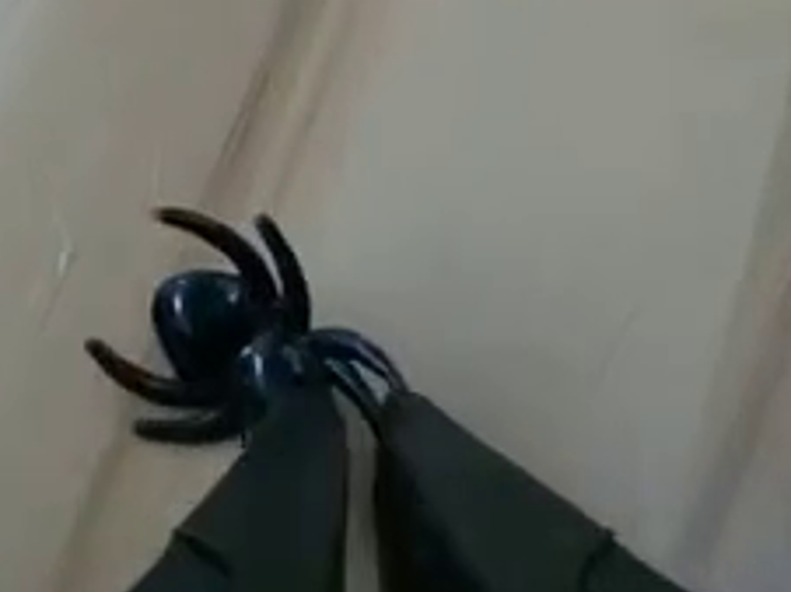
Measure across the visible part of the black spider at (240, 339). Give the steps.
Real size ~ 2.3 cm
Endpoints: (137, 426), (306, 284)
Size in the image = sqrt((306 - 137)**2 + (426 - 284)**2) = 221 px
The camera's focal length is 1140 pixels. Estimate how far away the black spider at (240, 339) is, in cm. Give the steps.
Depth = focal length * real size / size in the image = 1140 * 2.3 / 221 = 11.9 cm
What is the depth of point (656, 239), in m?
0.12
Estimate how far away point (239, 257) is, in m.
0.12
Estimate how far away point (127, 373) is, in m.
0.12
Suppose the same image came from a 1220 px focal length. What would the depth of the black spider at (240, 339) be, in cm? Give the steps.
Depth = focal length * real size / size in the image = 1220 * 2.3 / 221 = 12.7 cm
